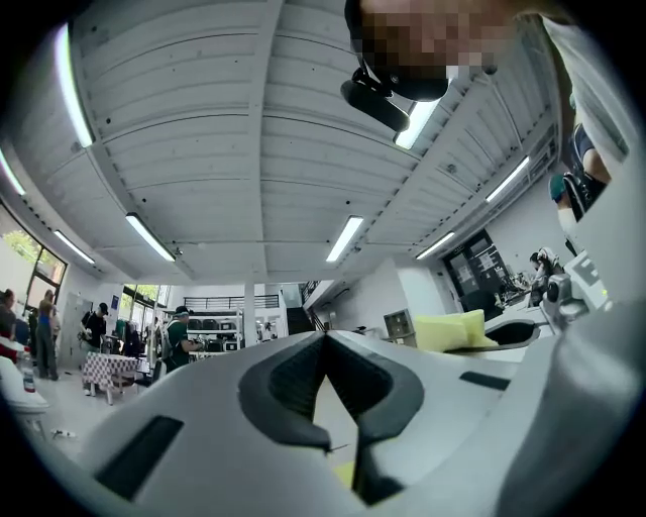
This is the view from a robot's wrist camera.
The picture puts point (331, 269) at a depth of 4.3 m.
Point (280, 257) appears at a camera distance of 3.3 m.
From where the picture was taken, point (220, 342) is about 2.4 m away.
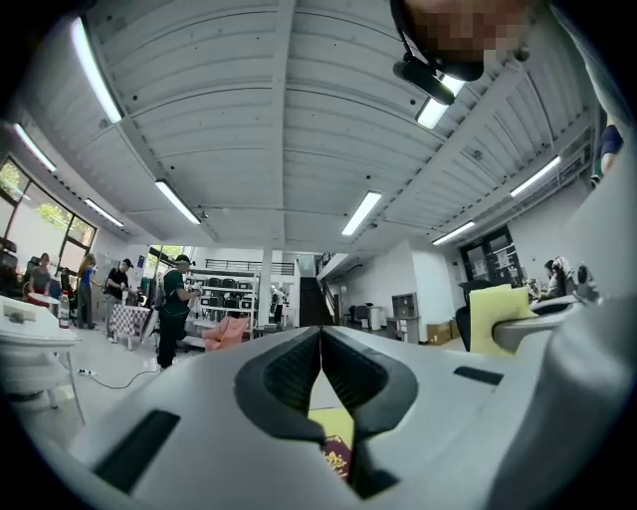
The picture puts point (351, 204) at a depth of 2.7 m.
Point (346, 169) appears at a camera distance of 1.9 m.
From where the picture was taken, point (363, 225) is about 3.4 m away.
